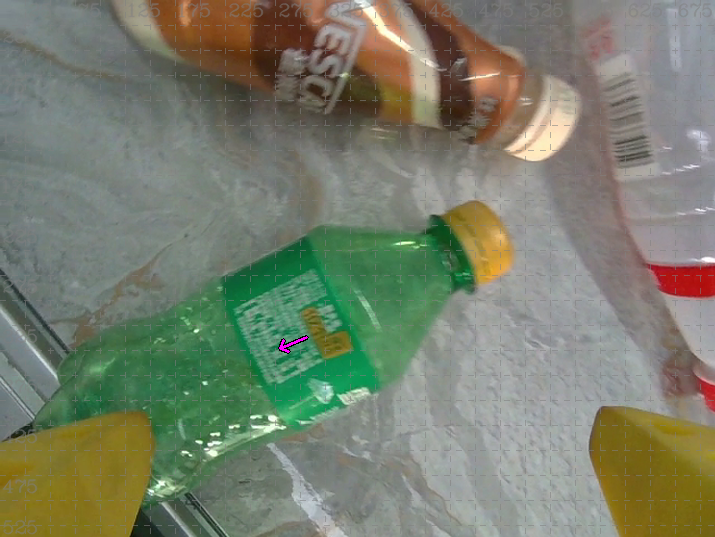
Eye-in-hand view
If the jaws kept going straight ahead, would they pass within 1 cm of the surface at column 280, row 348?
no

